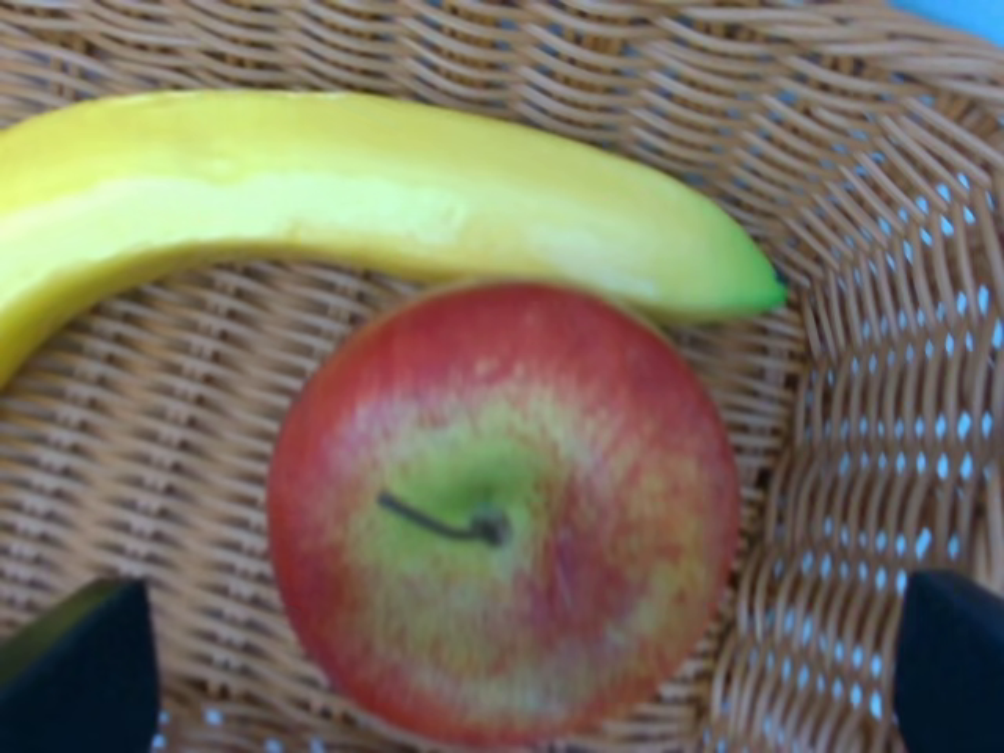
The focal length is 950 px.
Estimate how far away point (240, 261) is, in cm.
20.8
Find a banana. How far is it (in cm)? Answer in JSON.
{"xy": [134, 189], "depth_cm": 17.6}
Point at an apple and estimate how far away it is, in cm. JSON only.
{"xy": [504, 479], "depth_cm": 14.0}
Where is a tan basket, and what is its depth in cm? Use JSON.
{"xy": [838, 124], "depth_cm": 18.5}
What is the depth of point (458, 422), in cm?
13.9
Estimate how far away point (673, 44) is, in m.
0.18
